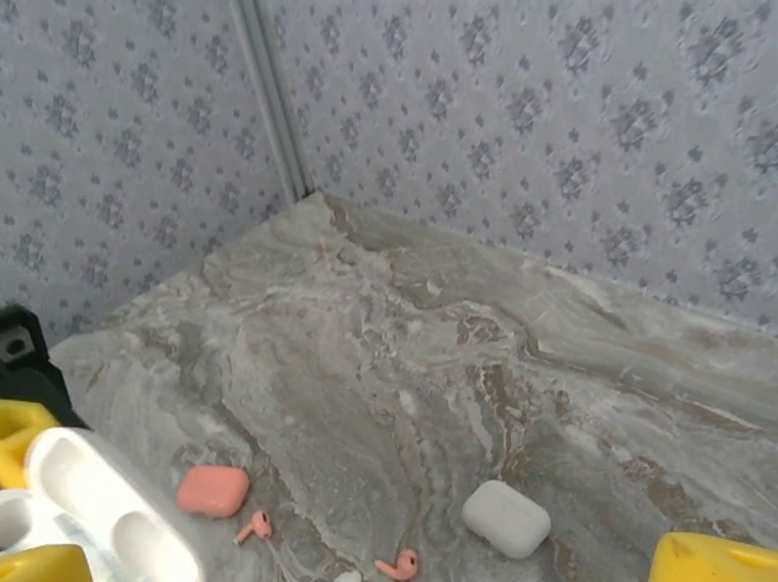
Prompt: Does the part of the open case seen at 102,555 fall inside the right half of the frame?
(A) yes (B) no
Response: B

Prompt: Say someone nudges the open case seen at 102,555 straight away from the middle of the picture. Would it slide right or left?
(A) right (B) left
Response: B

